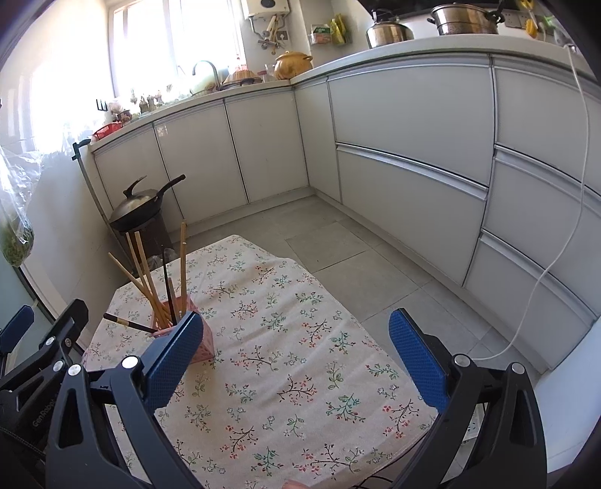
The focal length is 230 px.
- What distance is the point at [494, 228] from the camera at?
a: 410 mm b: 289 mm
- a: 410 mm
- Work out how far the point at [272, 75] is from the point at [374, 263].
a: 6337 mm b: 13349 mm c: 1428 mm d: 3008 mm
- c: 1428 mm
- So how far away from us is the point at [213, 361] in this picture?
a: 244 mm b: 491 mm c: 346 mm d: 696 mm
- c: 346 mm
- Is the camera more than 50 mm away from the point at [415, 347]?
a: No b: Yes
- b: Yes
